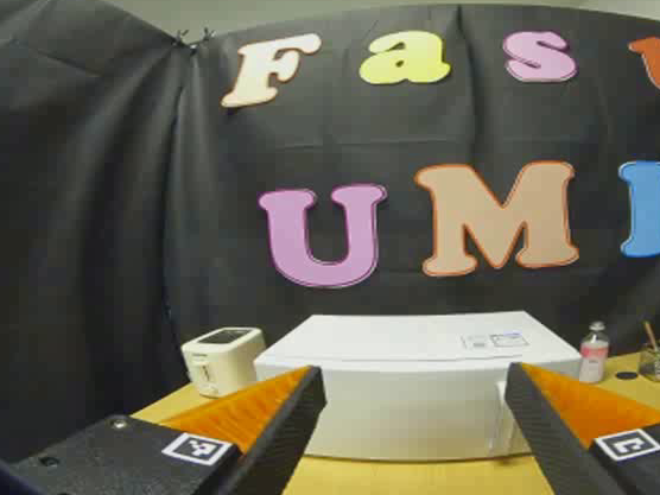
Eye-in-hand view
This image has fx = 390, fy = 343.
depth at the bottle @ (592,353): 0.48 metres
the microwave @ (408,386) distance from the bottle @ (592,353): 0.36 metres
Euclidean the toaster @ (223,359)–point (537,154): 0.69 metres
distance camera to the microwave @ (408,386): 0.35 metres
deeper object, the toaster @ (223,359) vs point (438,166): point (438,166)
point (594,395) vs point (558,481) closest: point (558,481)
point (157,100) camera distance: 0.84 metres
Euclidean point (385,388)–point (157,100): 0.91 metres
